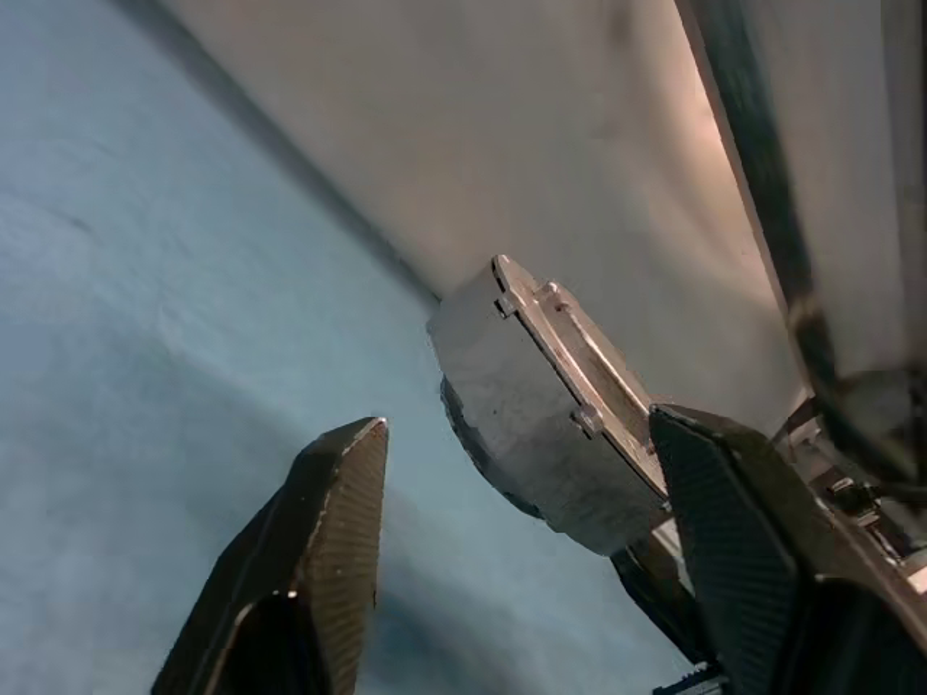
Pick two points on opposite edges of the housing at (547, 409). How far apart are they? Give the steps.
True size ~ 7.0 cm
Edges: (453, 292), (646, 532)
Apparent size = sqrt((646 - 453)**2 + (532 - 292)**2) = 308 px
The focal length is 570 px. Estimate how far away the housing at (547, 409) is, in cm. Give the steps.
Depth = focal length * true size / apparent size = 570 * 7.0 / 308 = 13.0 cm
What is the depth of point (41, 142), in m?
0.206
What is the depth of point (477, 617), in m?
0.250
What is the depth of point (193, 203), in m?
0.280
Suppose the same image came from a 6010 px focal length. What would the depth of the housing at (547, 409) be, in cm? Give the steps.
Depth = focal length * true size / apparent size = 6010 * 7.0 / 308 = 136.6 cm
